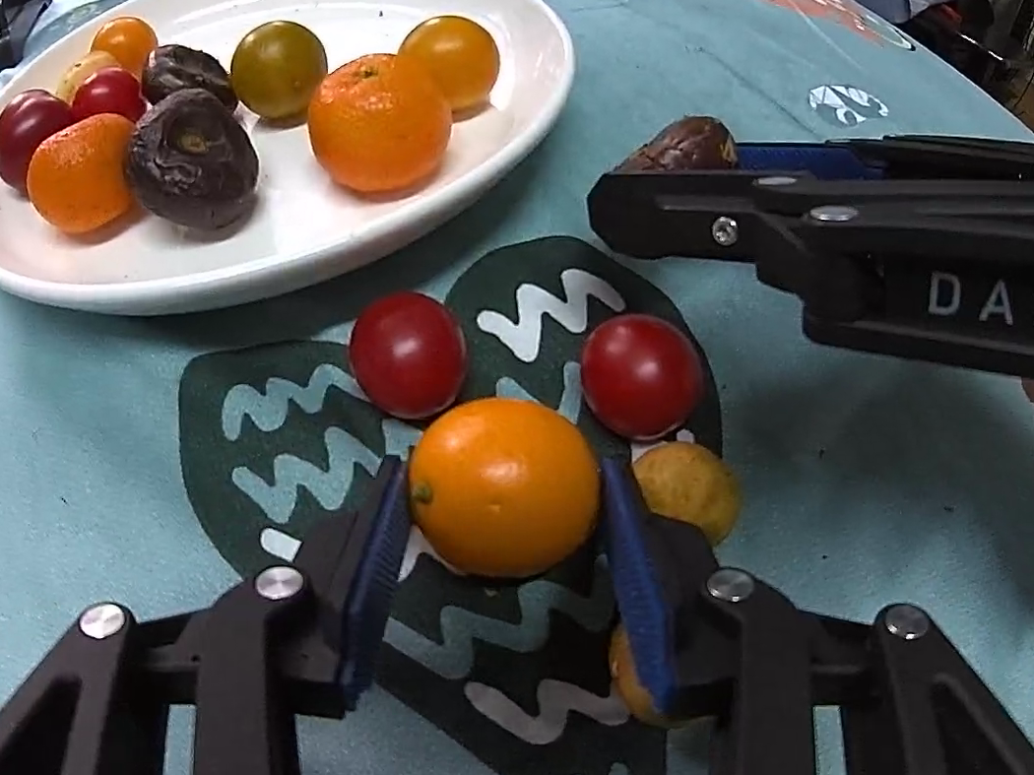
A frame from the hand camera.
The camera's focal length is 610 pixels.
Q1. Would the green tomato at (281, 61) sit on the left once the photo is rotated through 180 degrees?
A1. no

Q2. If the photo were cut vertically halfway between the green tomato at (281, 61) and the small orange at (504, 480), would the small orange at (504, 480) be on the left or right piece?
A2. right

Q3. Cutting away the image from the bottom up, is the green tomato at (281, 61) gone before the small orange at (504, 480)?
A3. no

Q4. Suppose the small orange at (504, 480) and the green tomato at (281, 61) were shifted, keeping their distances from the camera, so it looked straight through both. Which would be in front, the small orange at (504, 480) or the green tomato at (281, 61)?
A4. the small orange

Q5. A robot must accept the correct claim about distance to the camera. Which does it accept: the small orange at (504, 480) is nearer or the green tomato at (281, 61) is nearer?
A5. the small orange is nearer

